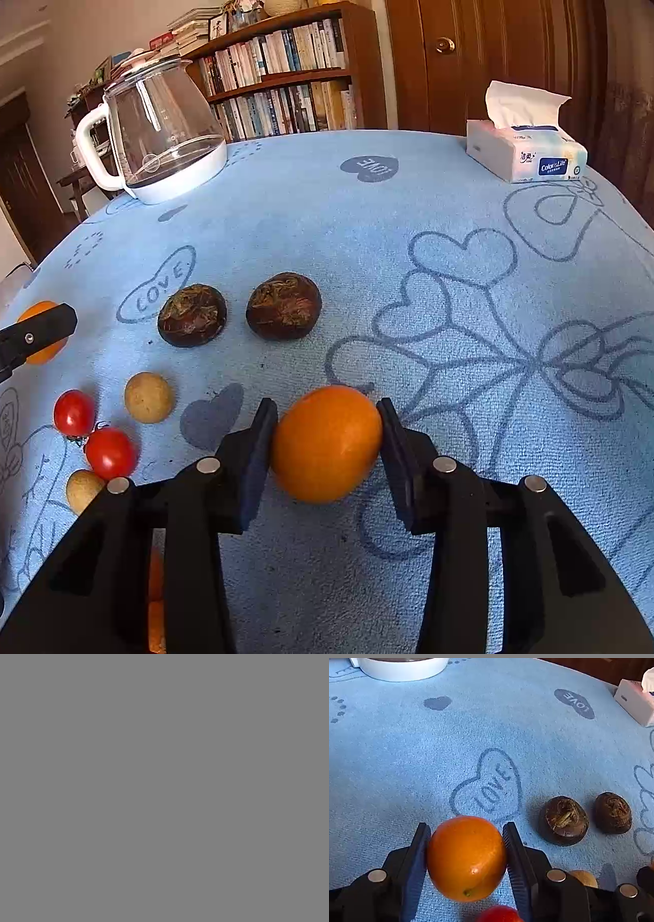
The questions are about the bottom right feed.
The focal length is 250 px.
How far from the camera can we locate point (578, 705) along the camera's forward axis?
34.3 cm

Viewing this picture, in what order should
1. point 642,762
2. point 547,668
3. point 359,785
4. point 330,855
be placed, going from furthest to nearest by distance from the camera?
1. point 547,668
2. point 642,762
3. point 359,785
4. point 330,855

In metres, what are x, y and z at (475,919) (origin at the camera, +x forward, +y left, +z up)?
(0.137, 0.008, -0.081)

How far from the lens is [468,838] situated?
0.101m

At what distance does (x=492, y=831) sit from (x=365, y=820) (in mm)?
101

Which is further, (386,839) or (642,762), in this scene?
(642,762)

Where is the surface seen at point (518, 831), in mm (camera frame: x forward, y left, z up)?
(187, -21, -32)

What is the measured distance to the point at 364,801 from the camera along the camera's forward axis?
16.5 cm

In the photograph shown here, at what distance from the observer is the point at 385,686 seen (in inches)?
10.24

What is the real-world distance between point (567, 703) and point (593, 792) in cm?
16.9

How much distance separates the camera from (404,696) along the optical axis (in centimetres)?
25.6

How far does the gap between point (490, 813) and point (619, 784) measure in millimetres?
157

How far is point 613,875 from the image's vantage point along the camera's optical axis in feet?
0.585

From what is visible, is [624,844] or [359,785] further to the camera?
[624,844]

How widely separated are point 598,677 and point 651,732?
974 millimetres

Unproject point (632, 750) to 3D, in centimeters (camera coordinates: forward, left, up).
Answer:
(30.0, -19.9, 4.9)

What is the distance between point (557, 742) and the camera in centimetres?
26.6

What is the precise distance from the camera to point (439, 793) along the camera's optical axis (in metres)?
0.189

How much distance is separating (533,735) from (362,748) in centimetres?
17.6

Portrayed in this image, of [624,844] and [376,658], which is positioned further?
[376,658]

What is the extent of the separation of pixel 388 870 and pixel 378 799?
10.3 cm

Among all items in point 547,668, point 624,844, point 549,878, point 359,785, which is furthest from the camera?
point 547,668

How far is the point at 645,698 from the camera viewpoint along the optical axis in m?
0.349
